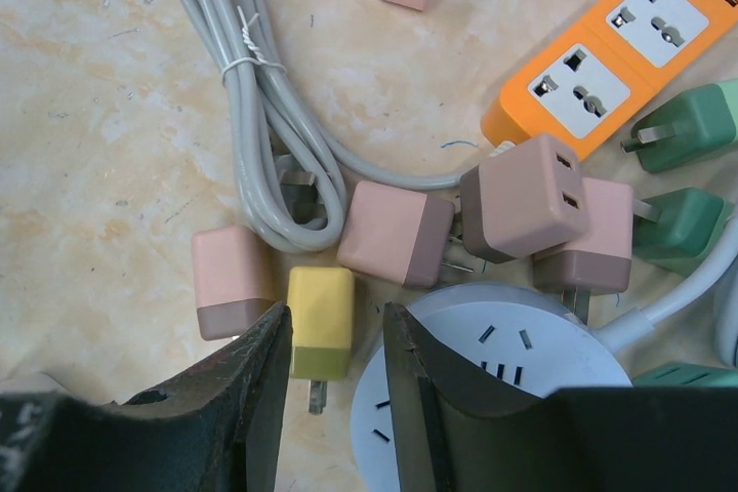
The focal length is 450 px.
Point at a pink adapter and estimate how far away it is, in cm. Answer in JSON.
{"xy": [235, 296], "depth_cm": 17.7}
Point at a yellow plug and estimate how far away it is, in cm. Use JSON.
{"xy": [320, 286], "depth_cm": 17.6}
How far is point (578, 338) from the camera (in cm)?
15.4
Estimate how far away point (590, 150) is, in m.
0.191
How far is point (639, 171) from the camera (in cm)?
21.9
